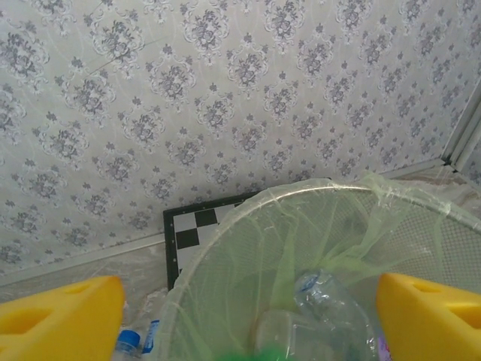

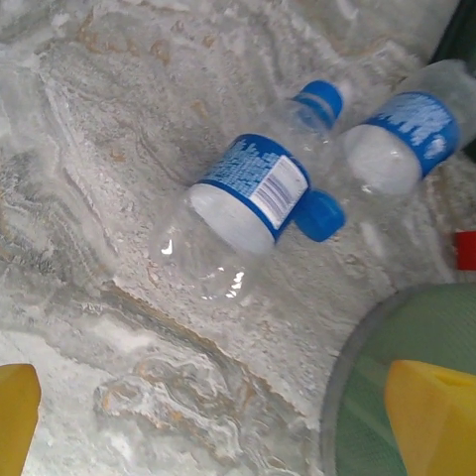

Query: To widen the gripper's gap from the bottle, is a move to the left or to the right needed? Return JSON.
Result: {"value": "left"}
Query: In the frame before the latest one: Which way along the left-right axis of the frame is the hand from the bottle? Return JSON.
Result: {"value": "left"}
